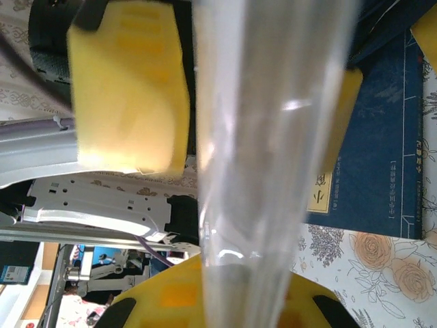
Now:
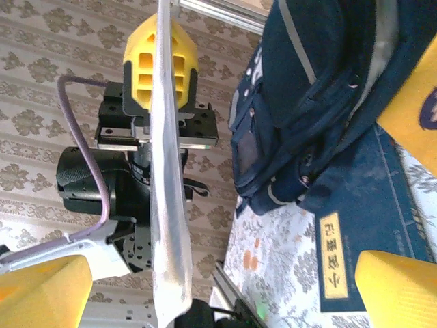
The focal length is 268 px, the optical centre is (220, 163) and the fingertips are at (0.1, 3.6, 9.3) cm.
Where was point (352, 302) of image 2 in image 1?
[331, 218]
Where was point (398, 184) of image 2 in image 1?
[410, 111]
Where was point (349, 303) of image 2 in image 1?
[327, 218]
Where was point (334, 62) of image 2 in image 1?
out of view
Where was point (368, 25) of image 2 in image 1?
out of view
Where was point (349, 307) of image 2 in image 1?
[327, 222]
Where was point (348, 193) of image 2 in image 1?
[353, 112]
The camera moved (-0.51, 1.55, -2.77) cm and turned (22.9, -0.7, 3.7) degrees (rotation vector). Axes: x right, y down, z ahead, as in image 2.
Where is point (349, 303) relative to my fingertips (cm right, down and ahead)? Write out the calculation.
In image 1: (327, 218)
Lens distortion: small
With the camera's turn undone = (327, 218) rotated by (-22.9, 0.7, -3.7) degrees = (359, 338)
Shift in y = 338 - 303 = 35 px
Pixels from centre = 338 - 163 = 175 px
Depth = (focal length × move down - pixels from centre × move ahead) / shift = (268 × 1.55 - 175 × (-2.77)) / 35 = (415.4 - (-484.75)) / 35 = 900.15 / 35 = 25.7 cm
Right of the camera ≈ 12.5 cm
Down from the camera ≈ 13.6 cm
From the fingertips = (right, down, depth) - fingertips = (12.5, 13.6, 25.7) - (0.1, 3.6, 9.3) = (12.4, 10.0, 16.4) cm
Between the fingers? no
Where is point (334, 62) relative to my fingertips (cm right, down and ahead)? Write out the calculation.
In image 1: out of view, so can't triangulate
Depth by eye ≈ 27.6 cm
Right of the camera ≈ 11.9 cm
Down from the camera ≈ -10.6 cm
From the fingertips = (right, down, depth) - fingertips = (11.9, -10.6, 27.6) - (0.1, 3.6, 9.3) = (11.8, -14.2, 18.3) cm
Between the fingers? no
